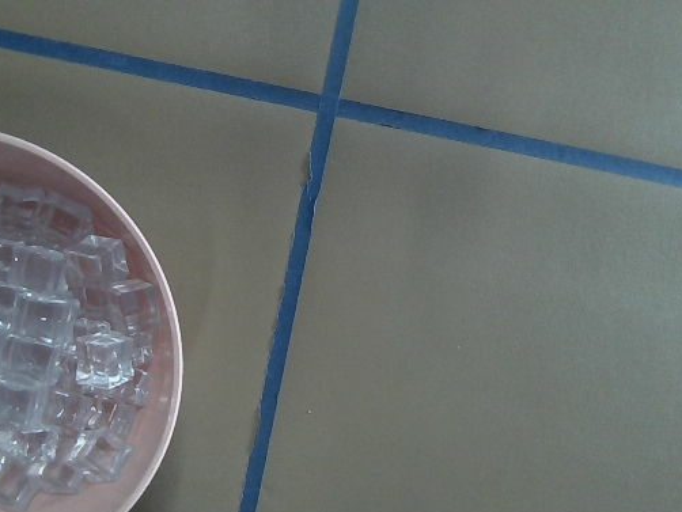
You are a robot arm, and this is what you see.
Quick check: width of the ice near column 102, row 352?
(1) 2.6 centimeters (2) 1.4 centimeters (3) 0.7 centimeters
(1) 2.6 centimeters
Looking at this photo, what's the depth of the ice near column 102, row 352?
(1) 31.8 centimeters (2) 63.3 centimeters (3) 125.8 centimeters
(1) 31.8 centimeters
